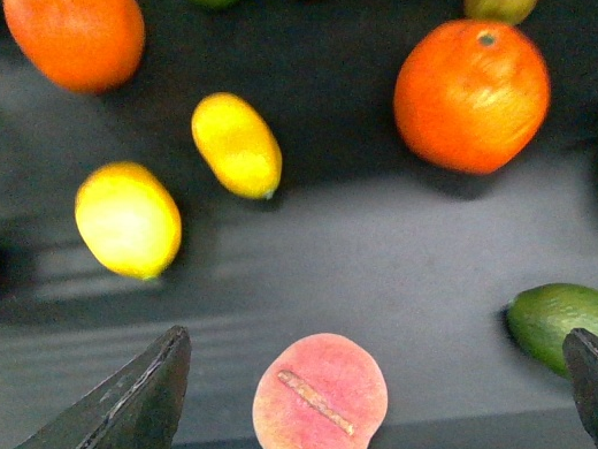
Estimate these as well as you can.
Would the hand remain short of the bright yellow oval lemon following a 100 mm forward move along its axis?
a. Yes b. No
a

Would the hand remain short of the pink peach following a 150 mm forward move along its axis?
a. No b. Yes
a

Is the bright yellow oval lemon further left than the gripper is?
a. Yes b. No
a

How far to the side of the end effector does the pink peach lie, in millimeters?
left: 18 mm

